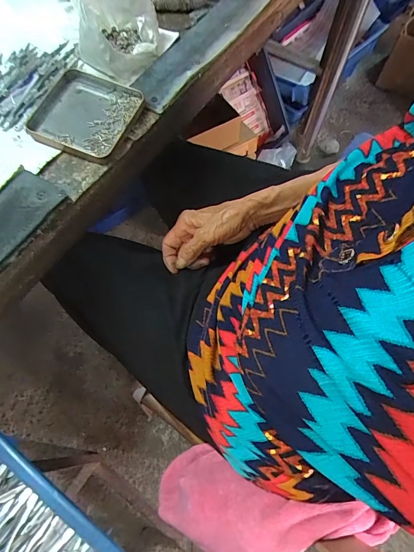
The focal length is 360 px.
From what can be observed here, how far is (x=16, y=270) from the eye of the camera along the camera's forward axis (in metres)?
0.33

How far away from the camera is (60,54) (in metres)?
0.46

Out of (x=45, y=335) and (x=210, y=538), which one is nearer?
(x=210, y=538)

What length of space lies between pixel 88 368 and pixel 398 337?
0.89 meters

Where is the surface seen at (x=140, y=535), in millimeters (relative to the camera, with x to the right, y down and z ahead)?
(-146, 572, 772)

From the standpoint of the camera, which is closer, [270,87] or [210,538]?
[210,538]

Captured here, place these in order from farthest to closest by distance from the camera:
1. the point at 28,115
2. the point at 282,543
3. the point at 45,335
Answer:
1. the point at 45,335
2. the point at 28,115
3. the point at 282,543

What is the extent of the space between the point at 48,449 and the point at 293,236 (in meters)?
0.86

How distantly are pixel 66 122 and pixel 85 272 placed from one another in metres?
0.17

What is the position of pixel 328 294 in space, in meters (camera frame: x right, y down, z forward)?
(0.074, 0.012, 0.217)

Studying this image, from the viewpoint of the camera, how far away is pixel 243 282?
345mm

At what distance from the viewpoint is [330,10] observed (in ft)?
4.51

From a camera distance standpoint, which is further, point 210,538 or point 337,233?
point 210,538

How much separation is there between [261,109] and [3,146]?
3.326ft

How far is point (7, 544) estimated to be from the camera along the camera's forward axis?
1.108ft

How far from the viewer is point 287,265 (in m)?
0.27

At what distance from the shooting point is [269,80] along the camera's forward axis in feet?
3.94

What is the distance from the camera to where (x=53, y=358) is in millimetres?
955

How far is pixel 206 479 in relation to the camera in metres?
0.38

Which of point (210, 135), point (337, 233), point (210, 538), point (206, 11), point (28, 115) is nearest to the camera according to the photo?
point (337, 233)

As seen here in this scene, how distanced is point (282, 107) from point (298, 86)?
0.08 meters

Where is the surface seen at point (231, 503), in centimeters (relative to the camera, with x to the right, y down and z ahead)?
(2.4, 22.9, 35.2)

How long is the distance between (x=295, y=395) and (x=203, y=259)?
0.779 feet
